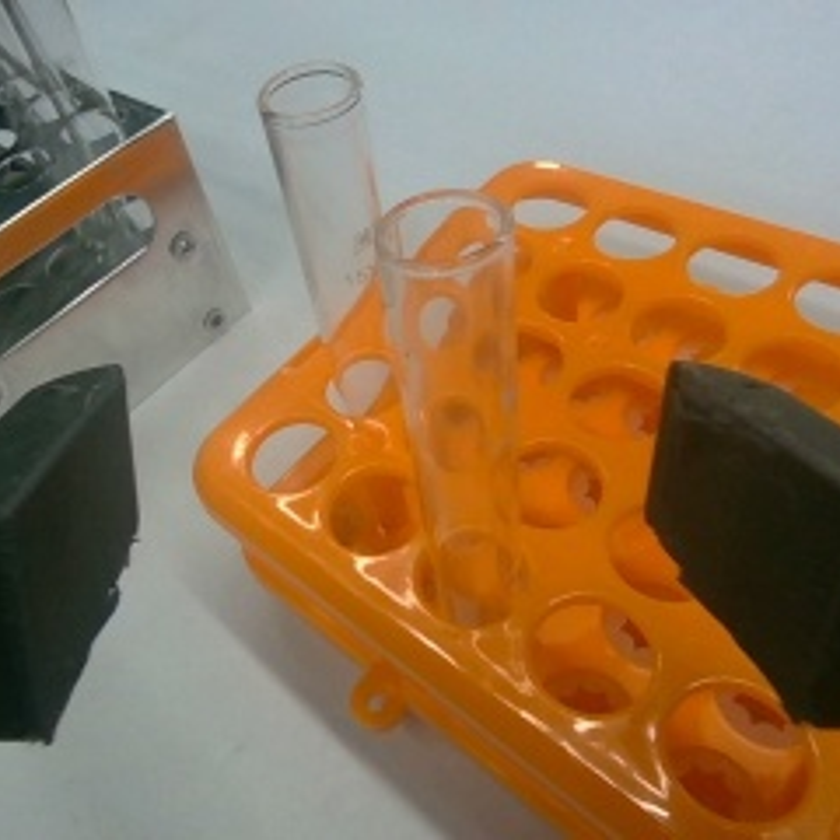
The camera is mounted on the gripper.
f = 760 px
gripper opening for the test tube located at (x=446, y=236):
1.3 cm
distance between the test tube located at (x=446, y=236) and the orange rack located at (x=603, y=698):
7.4 cm
